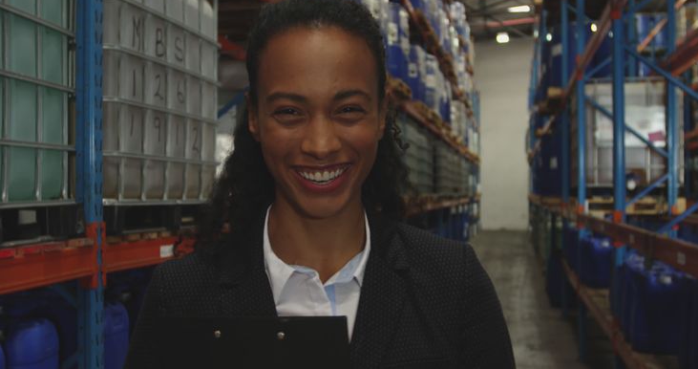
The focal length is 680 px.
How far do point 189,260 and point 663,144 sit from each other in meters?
7.66

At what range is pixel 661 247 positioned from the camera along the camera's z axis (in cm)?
343

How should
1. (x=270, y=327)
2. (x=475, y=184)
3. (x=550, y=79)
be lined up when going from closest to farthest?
(x=270, y=327) → (x=550, y=79) → (x=475, y=184)

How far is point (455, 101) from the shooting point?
14.0m

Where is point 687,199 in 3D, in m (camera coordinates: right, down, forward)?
(5.65, 0.25, 11.59)

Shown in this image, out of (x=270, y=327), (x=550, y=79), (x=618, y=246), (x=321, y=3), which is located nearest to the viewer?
(x=270, y=327)

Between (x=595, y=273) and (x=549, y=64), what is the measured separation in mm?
4600

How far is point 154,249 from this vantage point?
2.82m

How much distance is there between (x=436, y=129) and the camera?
993cm

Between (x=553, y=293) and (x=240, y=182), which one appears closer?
(x=240, y=182)

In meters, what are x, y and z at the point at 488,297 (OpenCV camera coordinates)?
(0.27, 0.22, 1.31)

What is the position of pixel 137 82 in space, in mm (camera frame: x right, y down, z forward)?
(-813, -390, 2557)

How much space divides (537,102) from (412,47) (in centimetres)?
602

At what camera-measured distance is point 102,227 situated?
7.91ft

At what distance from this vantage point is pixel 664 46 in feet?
36.3

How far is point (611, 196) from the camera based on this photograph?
8.50 metres

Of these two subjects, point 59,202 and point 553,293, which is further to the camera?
point 553,293

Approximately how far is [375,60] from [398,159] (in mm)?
335

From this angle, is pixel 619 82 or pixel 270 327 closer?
pixel 270 327

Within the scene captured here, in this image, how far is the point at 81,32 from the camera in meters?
2.30

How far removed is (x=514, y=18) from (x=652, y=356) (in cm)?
1994

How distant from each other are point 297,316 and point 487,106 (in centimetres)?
2249

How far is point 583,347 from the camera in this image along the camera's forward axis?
6.38m
